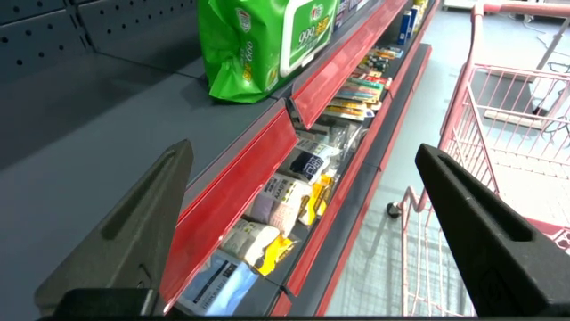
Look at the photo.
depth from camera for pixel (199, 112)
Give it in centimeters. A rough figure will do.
28 cm
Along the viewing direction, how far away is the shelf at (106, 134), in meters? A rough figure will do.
0.26 m
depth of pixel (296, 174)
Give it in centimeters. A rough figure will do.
68 cm
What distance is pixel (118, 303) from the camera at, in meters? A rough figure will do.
0.06 m
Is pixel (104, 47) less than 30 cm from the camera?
No
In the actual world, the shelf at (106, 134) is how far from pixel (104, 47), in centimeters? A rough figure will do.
21 cm
